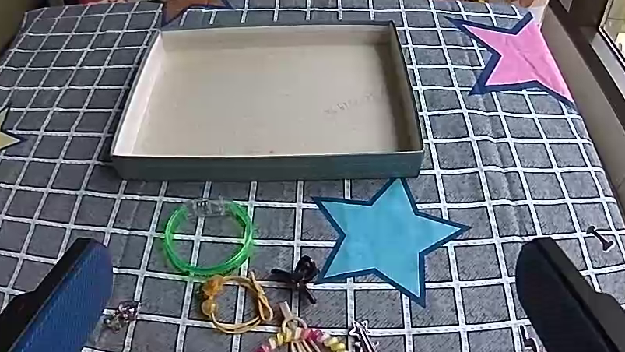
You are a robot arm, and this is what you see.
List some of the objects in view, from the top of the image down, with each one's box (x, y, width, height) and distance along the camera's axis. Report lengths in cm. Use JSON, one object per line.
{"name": "shallow rectangular box", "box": [110, 23, 314, 157], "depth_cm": 51.5}
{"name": "black claw clip", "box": [269, 255, 50, 49], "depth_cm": 36.1}
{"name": "yellow hair tie", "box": [201, 275, 72, 60], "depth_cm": 35.3}

